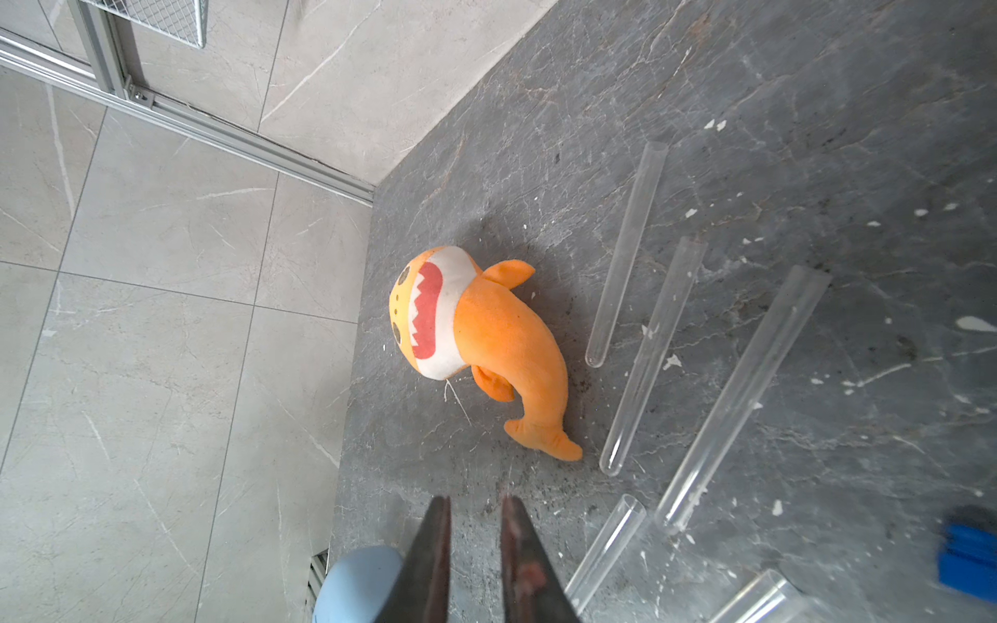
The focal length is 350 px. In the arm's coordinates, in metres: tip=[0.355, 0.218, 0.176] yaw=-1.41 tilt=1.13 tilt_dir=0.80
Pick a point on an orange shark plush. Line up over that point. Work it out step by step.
Orange shark plush: pixel (486, 334)
Going straight down, the gripper lands at: (714, 480)
Gap right in the image ≈ -0.119 m
Gap up in the image ≈ 0.092 m
Image right, in the arm's axes = (cos(yaw), sin(yaw)) = (cos(-1.41), sin(-1.41)) = (0.160, -0.987)
Image up, in the arm's axes = (-sin(yaw), cos(yaw)) = (0.987, 0.160)
Move = gap right · image right + gap up · image up = -0.119 · (0.160, -0.987) + 0.092 · (0.987, 0.160) = (0.072, 0.132) m
Goal = tip + move = (0.355, 0.218) + (0.072, 0.132) = (0.427, 0.350) m
Length of the move = √(0.072² + 0.132²) = 0.150 m
Lined up to begin with (within 0.02 m)? 0.150 ≥ 0.02, so no
